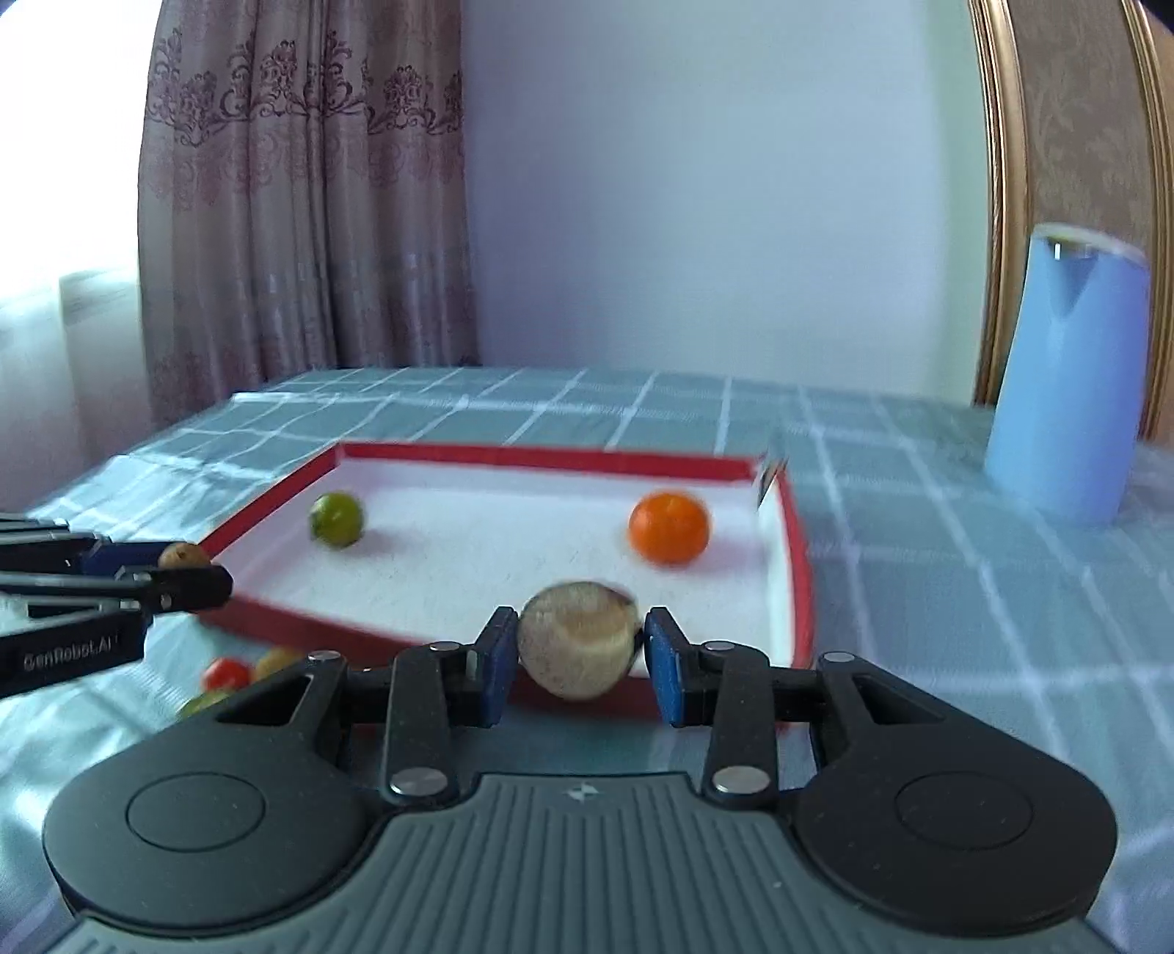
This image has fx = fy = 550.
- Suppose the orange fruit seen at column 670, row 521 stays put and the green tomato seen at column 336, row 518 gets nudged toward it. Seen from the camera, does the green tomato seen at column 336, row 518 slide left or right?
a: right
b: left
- a: right
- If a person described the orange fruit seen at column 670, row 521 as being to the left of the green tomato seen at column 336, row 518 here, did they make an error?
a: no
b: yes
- b: yes
